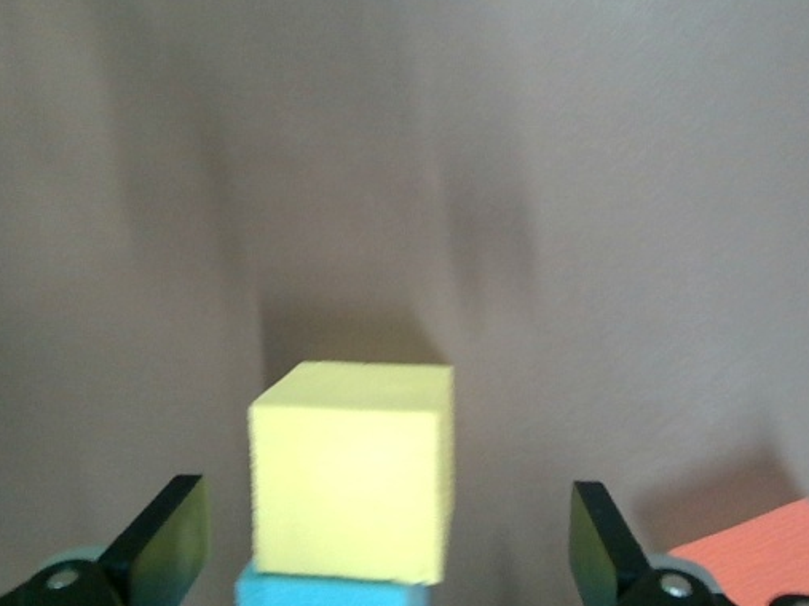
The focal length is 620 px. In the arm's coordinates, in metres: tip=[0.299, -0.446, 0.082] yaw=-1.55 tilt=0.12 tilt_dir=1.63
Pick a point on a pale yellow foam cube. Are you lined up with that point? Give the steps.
Pale yellow foam cube: at (351, 439)
Spot straight below the gripper: (409, 465)
Offset right in the picture ≈ -0.019 m
Offset up in the picture ≈ 0.007 m
Picture right, in the arm's axes = (cos(yaw), sin(yaw)) = (cos(-1.55), sin(-1.55)) = (0.021, -1.000)
Picture up, in the arm's axes = (-sin(yaw), cos(yaw)) = (1.000, 0.021)
Move = offset right · picture right + offset up · picture up = -0.019 · (0.021, -1.000) + 0.007 · (1.000, 0.021) = (0.007, 0.019) m
New position = tip + move = (0.299, -0.446) + (0.007, 0.019) = (0.306, -0.427) m
Length of the move = √(0.007² + 0.019²) = 0.02025 m
Lined up (within 0.02 m)? 0.02025 ≥ 0.02, so no
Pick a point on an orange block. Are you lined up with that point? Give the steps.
Orange block: at (792, 550)
Spot straight below the gripper: (409, 465)
Offset right in the picture ≈ 0.132 m
Offset up in the picture ≈ -0.043 m
Picture right, in the arm's axes = (cos(yaw), sin(yaw)) = (cos(-1.55), sin(-1.55)) = (0.021, -1.000)
Picture up, in the arm's axes = (-sin(yaw), cos(yaw)) = (1.000, 0.021)
Move = offset right · picture right + offset up · picture up = 0.132 · (0.021, -1.000) + (-0.043) · (1.000, 0.021) = (-0.040, -0.133) m
New position = tip + move = (0.299, -0.446) + (-0.040, -0.133) = (0.259, -0.579) m
Length of the move = √((-0.040)² + (-0.133)²) = 0.139 m
Lined up (within 0.02 m)? 0.139 ≥ 0.02, so no
